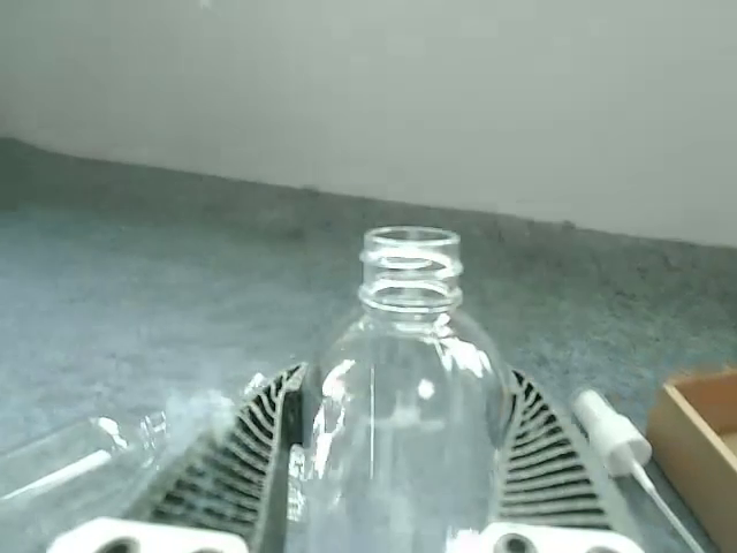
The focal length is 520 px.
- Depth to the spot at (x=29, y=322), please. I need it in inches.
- Depth: 13.9 inches.
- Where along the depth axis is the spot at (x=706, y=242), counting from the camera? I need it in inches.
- Roughly 16.6 inches from the viewpoint.
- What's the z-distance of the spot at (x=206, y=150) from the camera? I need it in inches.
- Roughly 21.5 inches from the viewpoint.
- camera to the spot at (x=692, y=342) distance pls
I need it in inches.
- 12.7 inches, roughly.
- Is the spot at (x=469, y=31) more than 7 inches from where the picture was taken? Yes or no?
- Yes
